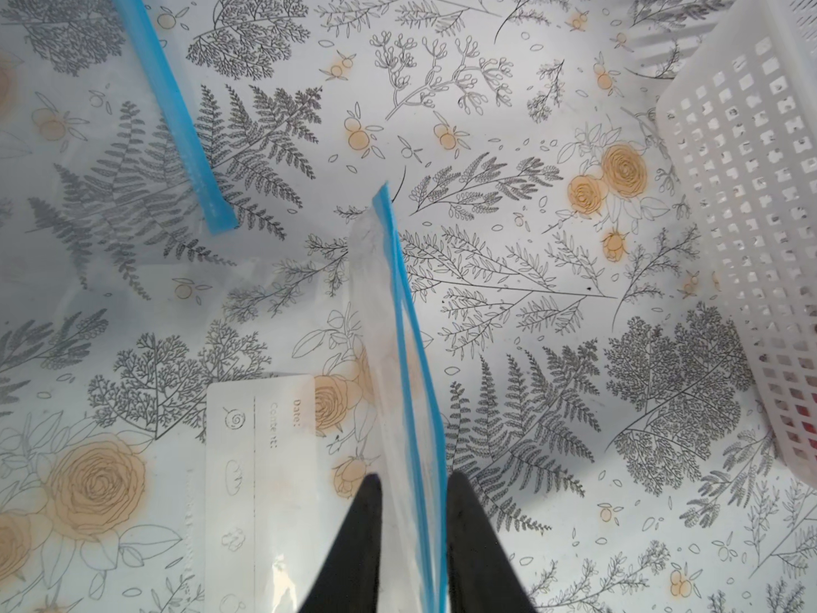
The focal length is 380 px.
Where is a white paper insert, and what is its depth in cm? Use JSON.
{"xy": [264, 546], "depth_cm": 18.5}
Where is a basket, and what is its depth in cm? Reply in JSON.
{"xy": [799, 107], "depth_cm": 18.5}
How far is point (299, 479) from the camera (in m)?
0.193
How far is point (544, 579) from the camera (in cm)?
21.6
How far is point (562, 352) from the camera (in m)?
0.240
